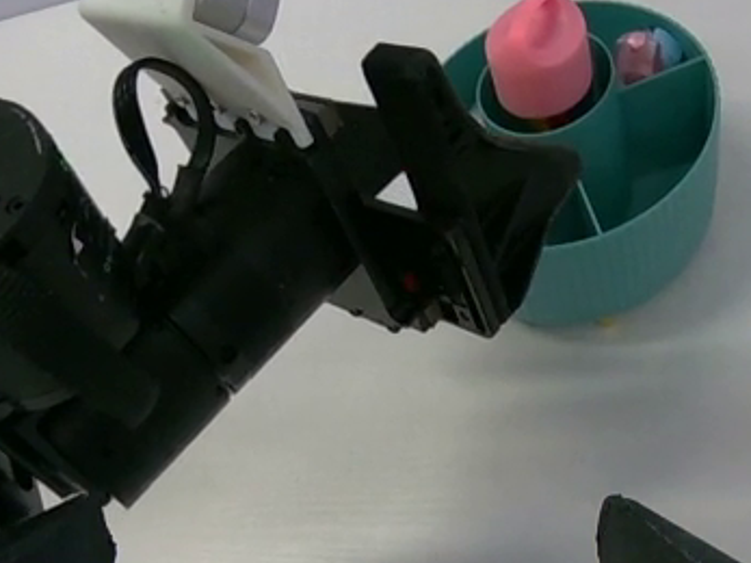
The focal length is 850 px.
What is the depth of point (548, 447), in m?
0.435
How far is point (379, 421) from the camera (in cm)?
47.4
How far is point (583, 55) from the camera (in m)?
0.348
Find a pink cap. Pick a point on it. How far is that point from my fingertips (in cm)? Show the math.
Where the fingertips would meet: at (351, 517), depth: about 14.9 cm
Pink cap: at (535, 44), depth: about 33.9 cm
Ahead = object depth - fingertip depth = 33.9 - 14.9 = 19.0 cm
Right of the fingertips: about 6.6 cm
Down from the fingertips: about -16.5 cm
Distance = sqrt(ahead^2 + right^2 + down^2) = sqrt(19.0^2 + 6.6^2 + (-16.5)^2) = 26.0 cm
